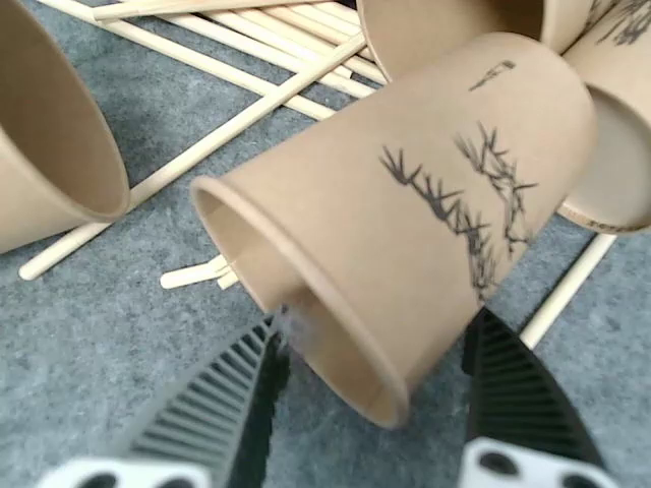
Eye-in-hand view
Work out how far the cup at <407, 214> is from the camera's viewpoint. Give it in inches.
Estimated at 3.4 in.
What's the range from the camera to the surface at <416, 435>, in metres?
Around 0.148 m.
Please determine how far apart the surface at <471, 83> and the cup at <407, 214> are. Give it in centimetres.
4.0 cm
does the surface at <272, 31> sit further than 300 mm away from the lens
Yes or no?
No.
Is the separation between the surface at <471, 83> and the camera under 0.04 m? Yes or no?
No.
